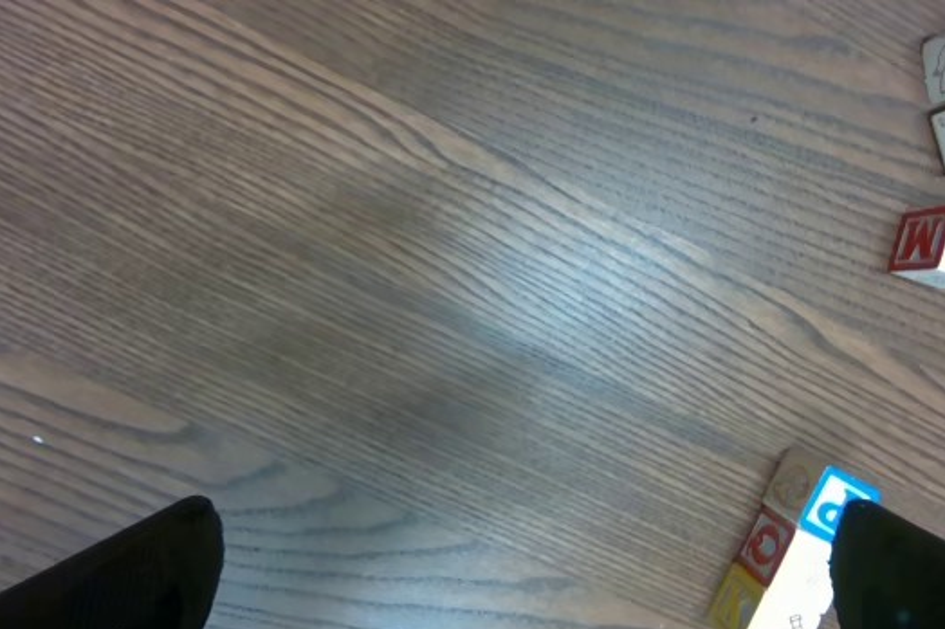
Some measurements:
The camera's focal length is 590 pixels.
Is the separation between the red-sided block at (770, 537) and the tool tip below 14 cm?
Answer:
No
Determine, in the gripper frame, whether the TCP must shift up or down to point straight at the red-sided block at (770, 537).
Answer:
Down
